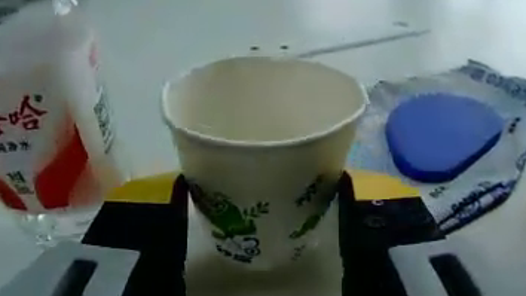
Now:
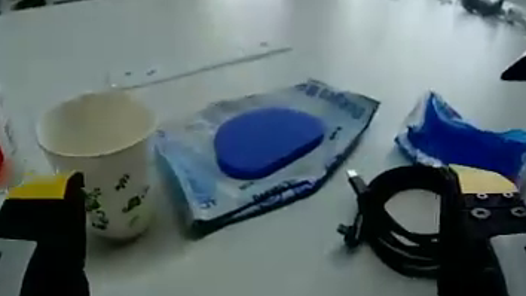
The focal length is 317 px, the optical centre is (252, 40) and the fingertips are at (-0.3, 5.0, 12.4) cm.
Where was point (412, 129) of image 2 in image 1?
out of view
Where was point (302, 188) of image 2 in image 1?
[498, 191]
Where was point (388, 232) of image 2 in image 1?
out of view
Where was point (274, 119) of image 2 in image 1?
[448, 106]
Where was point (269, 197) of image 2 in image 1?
[468, 205]
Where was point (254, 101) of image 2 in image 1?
[416, 85]
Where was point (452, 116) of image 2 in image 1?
out of view
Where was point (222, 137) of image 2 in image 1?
[394, 127]
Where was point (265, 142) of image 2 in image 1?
[447, 134]
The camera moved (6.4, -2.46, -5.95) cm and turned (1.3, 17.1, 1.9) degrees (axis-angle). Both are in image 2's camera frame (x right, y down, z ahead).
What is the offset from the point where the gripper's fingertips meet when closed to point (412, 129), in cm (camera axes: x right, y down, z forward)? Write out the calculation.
Same point in image 1: out of view, so can't triangulate
Depth: about 26.6 cm
Right of the camera: about 15.3 cm
Down from the camera: about 8.5 cm
Offset = (right, down, depth) - fingertips = (15.3, 8.5, 26.6) - (-0.3, 5.0, 12.4) = (15.6, 3.5, 14.2) cm
Between the fingers? no
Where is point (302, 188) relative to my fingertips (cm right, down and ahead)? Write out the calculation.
Same point in image 1: (498, 191)
Lens distortion: too large to triangulate
Depth: about 21.9 cm
Right of the camera: about 3.7 cm
Down from the camera: about 11.2 cm
Offset = (right, down, depth) - fingertips = (3.7, 11.2, 21.9) - (-0.3, 5.0, 12.4) = (4.0, 6.2, 9.5) cm
Between the fingers? no
